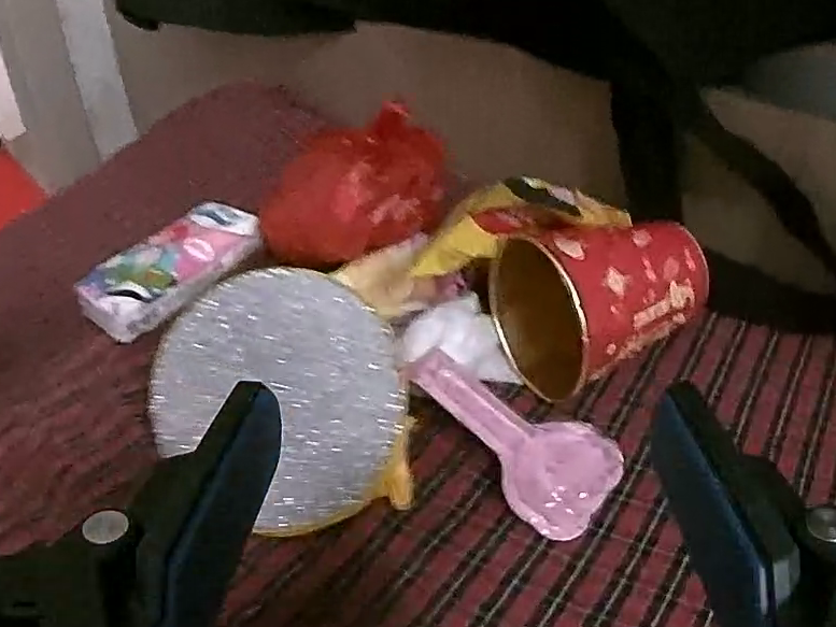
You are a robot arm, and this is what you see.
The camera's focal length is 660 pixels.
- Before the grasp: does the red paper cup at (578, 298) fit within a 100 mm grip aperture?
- yes
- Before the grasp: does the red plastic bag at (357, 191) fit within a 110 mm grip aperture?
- yes
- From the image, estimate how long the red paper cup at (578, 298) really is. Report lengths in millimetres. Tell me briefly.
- I'd guess 96 mm.
